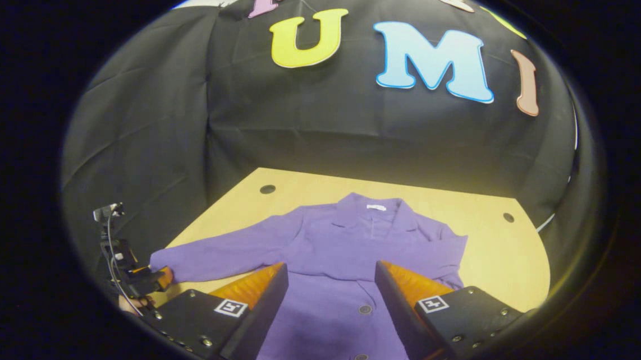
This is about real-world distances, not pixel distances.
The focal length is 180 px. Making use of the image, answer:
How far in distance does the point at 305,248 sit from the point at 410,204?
0.335m

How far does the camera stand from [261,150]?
0.732 metres

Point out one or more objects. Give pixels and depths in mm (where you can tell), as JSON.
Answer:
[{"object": "shoulder", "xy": [447, 247], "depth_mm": 291}, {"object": "purple button-front garment", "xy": [329, 247], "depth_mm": 349}, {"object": "black cloth wall", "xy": [334, 134], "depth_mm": 580}, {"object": "wooden table", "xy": [491, 258]}]

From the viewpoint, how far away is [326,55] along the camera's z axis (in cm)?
44.5

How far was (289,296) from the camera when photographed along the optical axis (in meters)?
0.251

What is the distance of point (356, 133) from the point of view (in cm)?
54.9

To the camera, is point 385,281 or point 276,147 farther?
point 276,147

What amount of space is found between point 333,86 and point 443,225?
560mm

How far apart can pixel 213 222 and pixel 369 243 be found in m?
0.424

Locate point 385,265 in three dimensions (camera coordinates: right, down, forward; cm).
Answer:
(5.3, 8.0, 12.7)

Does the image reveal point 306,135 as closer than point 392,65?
No

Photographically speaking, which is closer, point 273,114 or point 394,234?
point 394,234

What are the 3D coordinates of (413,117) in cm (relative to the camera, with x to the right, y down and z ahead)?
(27.0, -21.0, 44.8)

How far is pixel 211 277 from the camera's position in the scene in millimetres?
273

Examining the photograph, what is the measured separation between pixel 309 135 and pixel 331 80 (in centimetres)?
23.3

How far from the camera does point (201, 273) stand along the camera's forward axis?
0.900ft

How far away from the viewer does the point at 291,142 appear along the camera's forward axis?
0.661 meters

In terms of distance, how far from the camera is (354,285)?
26.9 cm
